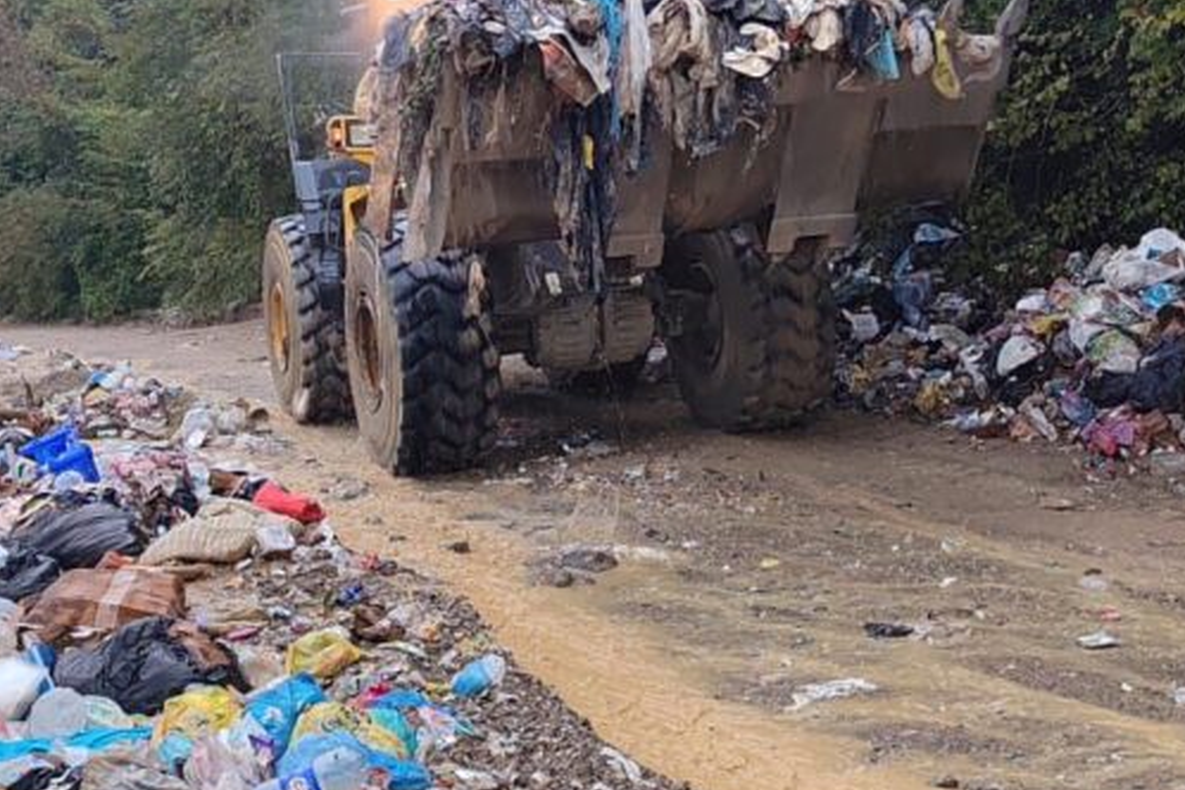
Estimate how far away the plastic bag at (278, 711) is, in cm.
530.9
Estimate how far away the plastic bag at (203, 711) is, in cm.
520.7
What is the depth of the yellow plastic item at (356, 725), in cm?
509.4
